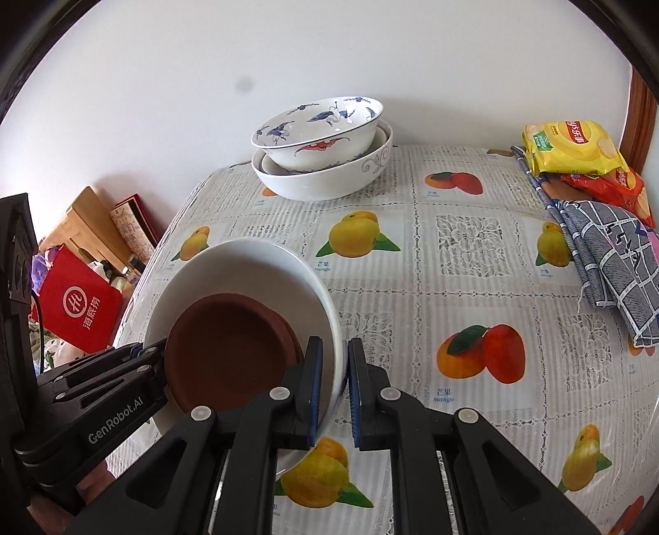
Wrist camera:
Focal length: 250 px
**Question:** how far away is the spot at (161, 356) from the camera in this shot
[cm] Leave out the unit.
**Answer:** 11.2

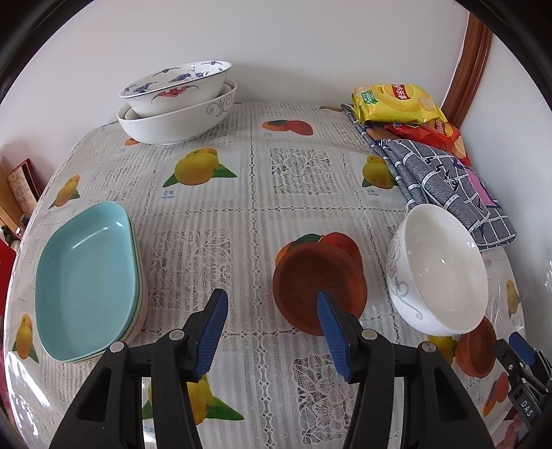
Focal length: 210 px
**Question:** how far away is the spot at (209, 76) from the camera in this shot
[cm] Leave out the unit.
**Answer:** 19.9

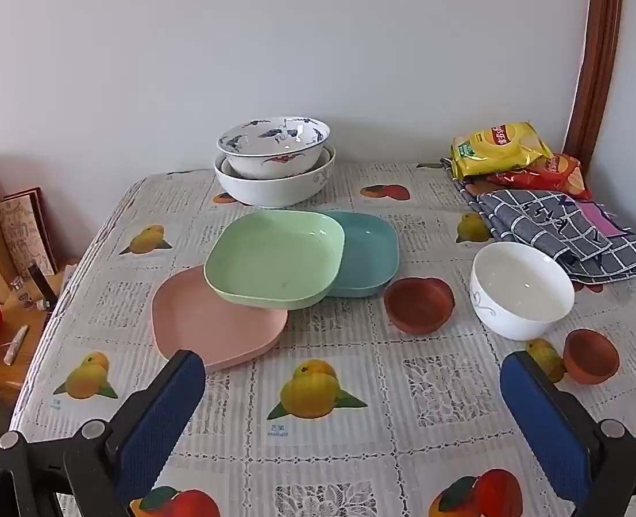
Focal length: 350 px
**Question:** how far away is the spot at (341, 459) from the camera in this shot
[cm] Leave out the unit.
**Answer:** 25.6

